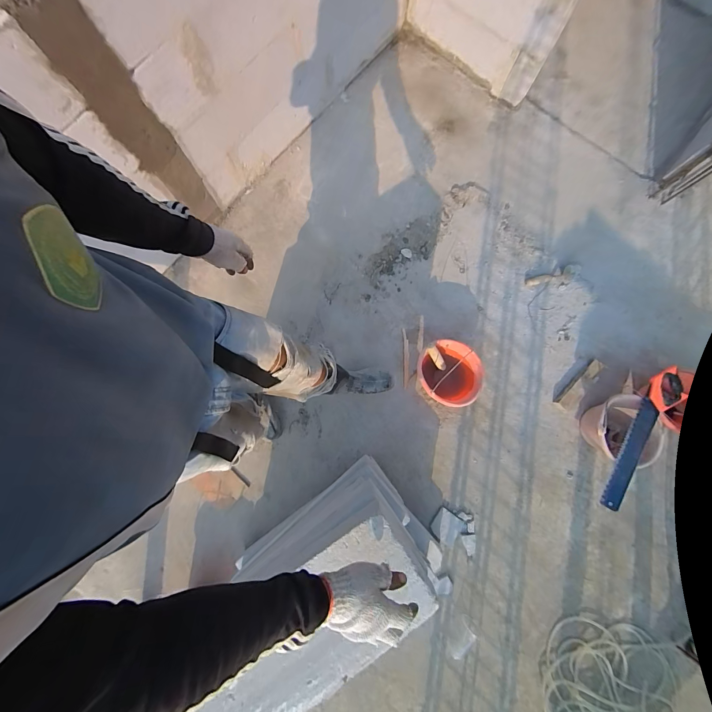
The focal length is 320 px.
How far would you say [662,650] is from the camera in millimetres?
1206

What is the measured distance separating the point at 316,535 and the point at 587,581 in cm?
108.7

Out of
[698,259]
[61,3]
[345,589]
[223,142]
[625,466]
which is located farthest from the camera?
[698,259]

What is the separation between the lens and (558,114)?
1882 millimetres

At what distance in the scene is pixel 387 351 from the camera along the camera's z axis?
145.1cm

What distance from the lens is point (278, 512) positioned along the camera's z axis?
1316 mm

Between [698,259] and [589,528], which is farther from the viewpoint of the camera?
[698,259]

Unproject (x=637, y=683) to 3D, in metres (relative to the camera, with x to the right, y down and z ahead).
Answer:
(1.024, 1.189, 1.177)

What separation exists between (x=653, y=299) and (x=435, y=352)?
1240 mm

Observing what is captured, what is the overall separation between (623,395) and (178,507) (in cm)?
185.8

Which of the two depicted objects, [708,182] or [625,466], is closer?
[625,466]

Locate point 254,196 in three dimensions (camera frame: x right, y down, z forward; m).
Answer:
(-0.516, -0.815, 1.651)

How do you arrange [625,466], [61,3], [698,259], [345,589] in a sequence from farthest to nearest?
1. [698,259]
2. [625,466]
3. [61,3]
4. [345,589]

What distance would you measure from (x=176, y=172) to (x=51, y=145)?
3.753 ft

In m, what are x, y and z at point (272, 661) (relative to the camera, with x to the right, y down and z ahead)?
(-0.150, 0.548, 0.582)

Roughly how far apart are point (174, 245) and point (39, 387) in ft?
1.291

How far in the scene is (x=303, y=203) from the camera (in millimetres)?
1636

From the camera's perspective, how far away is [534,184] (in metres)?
1.762

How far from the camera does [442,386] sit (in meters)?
1.254

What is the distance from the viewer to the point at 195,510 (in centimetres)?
133.1

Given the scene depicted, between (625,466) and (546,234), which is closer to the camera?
(625,466)

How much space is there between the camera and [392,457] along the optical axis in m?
1.326

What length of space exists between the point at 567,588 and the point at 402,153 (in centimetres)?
217.8
